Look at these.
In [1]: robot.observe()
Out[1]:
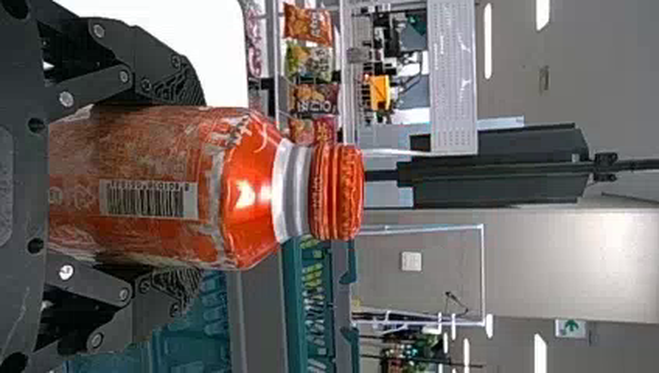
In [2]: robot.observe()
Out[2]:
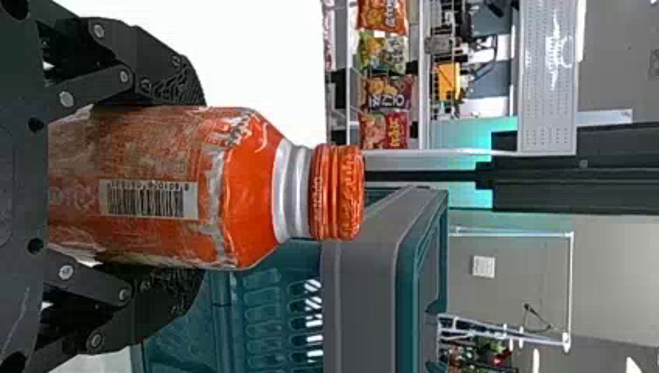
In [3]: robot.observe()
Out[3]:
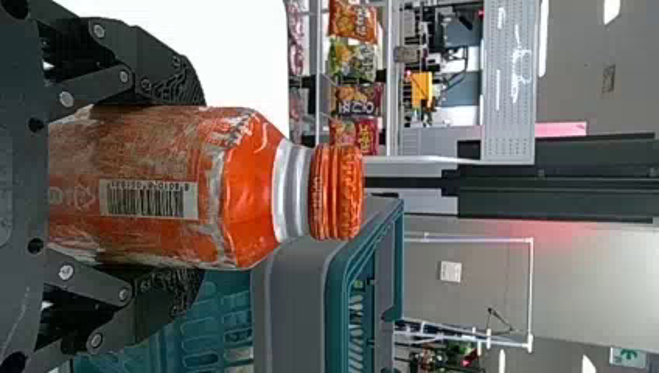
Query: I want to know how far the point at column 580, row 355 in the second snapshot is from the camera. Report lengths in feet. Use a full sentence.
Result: Along the camera's viewing axis, the point at column 580, row 355 in the second snapshot is 13.9 feet out.
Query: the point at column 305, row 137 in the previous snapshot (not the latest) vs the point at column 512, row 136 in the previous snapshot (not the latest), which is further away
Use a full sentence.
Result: As for the point at column 305, row 137 in the previous snapshot (not the latest) and the point at column 512, row 136 in the previous snapshot (not the latest), the farther away is the point at column 512, row 136 in the previous snapshot (not the latest).
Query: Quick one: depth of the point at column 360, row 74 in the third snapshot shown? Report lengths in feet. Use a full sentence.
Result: The point at column 360, row 74 in the third snapshot shown sits 4.8 feet from the camera.
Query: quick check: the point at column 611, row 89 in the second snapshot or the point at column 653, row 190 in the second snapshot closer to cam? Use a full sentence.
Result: Between the point at column 611, row 89 in the second snapshot and the point at column 653, row 190 in the second snapshot, the one closer to the camera is the point at column 653, row 190 in the second snapshot.
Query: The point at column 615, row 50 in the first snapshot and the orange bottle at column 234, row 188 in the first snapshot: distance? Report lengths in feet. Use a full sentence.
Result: The Euclidean distance from the point at column 615, row 50 in the first snapshot to the orange bottle at column 234, row 188 in the first snapshot measures 11.7 feet.
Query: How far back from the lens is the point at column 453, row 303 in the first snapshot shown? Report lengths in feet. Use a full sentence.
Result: The z-distance from the camera to the point at column 453, row 303 in the first snapshot shown is 7.2 feet.
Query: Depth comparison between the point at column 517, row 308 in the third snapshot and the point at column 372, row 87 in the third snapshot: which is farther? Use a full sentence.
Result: Of the point at column 517, row 308 in the third snapshot and the point at column 372, row 87 in the third snapshot, the one farther from the camera is the point at column 517, row 308 in the third snapshot.
